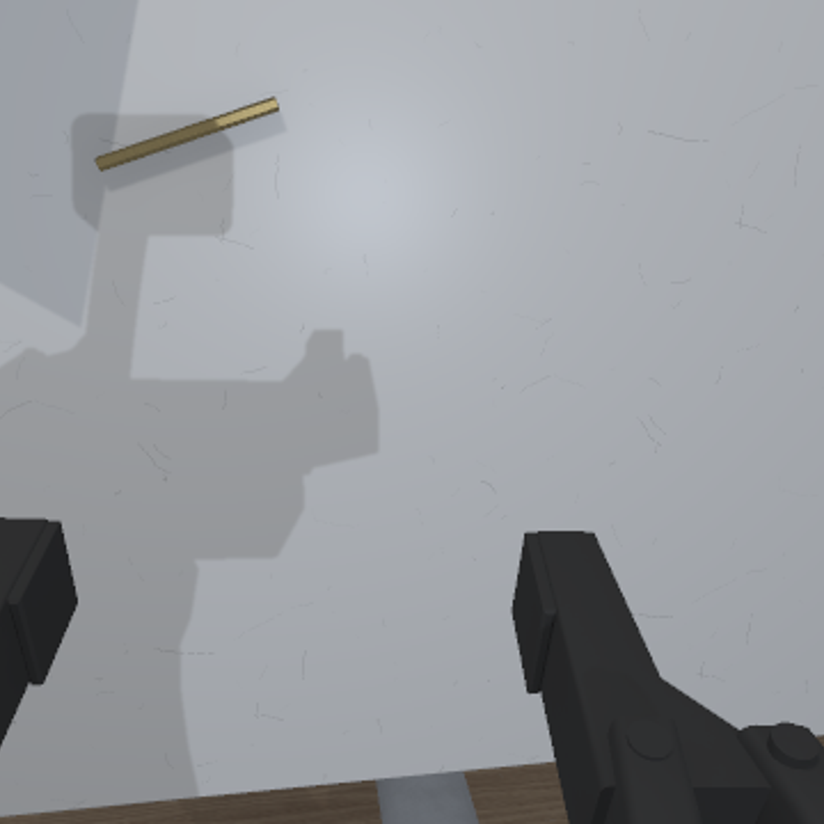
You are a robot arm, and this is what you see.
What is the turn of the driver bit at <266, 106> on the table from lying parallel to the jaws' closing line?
About 20 degrees
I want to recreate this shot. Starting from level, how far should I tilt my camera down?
About 73 degrees
